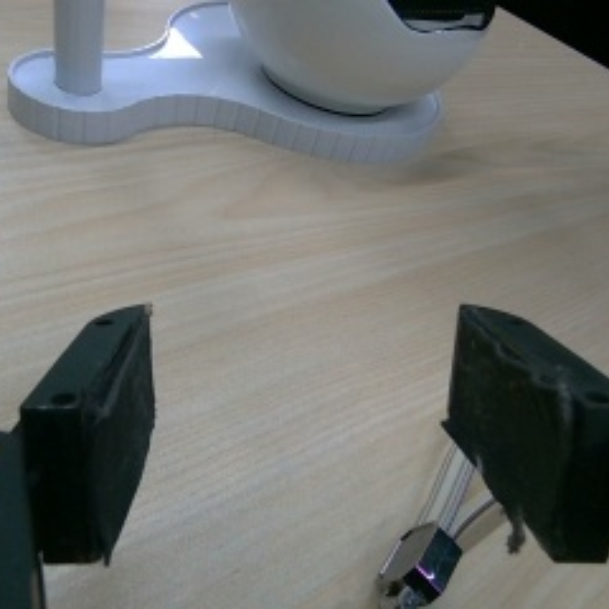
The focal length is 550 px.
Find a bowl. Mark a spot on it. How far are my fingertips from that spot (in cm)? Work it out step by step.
Where the fingertips would meet: at (305, 341), depth ≈ 11.4 cm
Bowl: at (356, 39), depth ≈ 23.5 cm
Forward = object depth − fingertip depth = 23.5 − 11.4 = 12.1 cm
Right of the fingertips ≈ 3.2 cm
Down from the fingertips ≈ -12.1 cm
Distance = √(forward² + right² + down²) = √(12.1² + 3.2² + (-12.1)²) = 17.4 cm
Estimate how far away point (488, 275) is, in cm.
24.4
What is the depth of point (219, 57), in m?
0.30
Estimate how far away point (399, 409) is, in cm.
17.6
